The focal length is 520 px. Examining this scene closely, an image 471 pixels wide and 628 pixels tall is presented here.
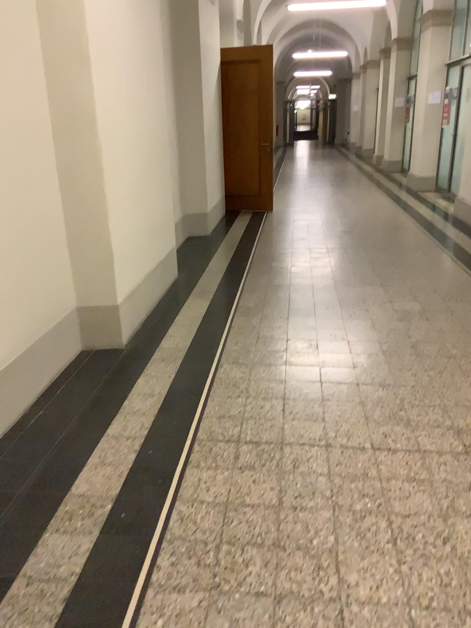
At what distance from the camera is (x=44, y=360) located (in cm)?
289

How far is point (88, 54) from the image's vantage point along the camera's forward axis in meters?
2.86

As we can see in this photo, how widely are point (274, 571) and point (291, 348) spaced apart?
5.79 feet

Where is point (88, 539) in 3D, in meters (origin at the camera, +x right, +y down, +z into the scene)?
(-0.52, 0.82, 1.84)

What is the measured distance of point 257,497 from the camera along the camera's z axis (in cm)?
204

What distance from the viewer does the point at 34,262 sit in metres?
2.77

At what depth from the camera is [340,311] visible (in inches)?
155

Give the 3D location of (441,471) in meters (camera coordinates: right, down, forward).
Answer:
(0.86, 0.68, 2.17)

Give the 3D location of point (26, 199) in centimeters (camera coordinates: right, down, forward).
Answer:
(-106, -56, 267)

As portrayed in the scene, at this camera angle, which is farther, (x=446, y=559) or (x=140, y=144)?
(x=140, y=144)

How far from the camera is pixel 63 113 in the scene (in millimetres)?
2914

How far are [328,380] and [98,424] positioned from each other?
50.3 inches

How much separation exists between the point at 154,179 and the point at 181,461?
2.59m

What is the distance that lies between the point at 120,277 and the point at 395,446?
2.04 metres

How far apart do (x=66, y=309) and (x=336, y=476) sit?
6.18 feet

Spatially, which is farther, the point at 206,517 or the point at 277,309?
the point at 277,309

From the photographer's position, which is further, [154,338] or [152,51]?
[152,51]

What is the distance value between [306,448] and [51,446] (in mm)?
1161

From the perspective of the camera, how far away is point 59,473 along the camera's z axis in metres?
2.20

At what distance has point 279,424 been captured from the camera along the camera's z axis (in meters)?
2.53

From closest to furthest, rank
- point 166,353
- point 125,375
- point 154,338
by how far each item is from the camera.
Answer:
point 125,375, point 166,353, point 154,338

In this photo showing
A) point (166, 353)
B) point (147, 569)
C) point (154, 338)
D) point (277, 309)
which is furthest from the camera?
point (277, 309)

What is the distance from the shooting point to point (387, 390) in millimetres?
2838
